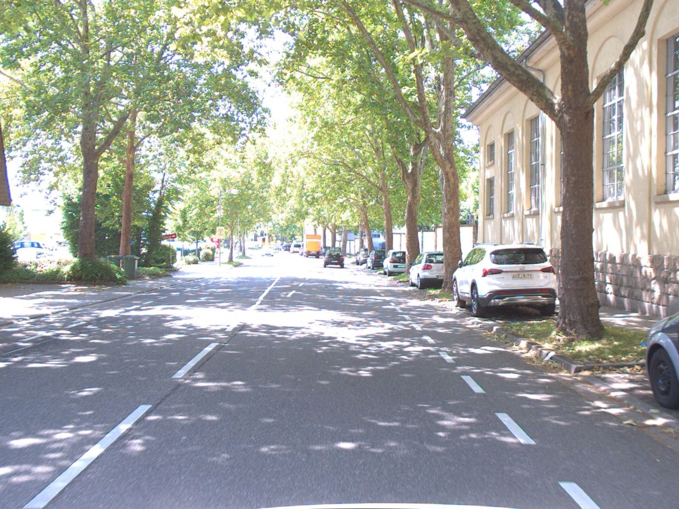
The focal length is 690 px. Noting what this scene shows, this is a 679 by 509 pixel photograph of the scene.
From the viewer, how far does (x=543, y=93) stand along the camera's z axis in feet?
37.3

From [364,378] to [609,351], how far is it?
149 inches

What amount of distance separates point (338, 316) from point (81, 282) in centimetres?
1509

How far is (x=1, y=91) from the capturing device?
29140mm

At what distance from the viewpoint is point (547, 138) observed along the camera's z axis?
22519mm

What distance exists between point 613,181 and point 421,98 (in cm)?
612

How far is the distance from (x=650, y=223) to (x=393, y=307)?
264 inches

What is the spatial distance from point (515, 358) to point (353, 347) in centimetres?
251

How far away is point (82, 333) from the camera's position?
1253cm

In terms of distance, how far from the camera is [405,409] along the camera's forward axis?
6.71m

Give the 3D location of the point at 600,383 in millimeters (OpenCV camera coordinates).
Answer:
(3103, 1464, 8058)

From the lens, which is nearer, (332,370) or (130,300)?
(332,370)

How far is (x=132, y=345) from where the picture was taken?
10.9 meters

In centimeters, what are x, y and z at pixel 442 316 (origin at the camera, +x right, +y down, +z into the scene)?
(245, 140, 1620)

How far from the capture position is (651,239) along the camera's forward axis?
49.8ft

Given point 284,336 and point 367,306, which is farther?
point 367,306

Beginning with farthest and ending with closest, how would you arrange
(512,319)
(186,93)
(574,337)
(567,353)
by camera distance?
(186,93)
(512,319)
(574,337)
(567,353)

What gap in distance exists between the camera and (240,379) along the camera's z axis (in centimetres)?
796

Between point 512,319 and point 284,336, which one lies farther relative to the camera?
point 512,319

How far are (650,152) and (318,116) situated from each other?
76.6 feet

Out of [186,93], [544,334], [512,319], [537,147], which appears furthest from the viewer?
[537,147]

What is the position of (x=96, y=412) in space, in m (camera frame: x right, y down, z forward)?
(-2.27, 1.41, 6.48)

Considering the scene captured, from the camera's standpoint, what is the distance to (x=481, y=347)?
36.2 feet
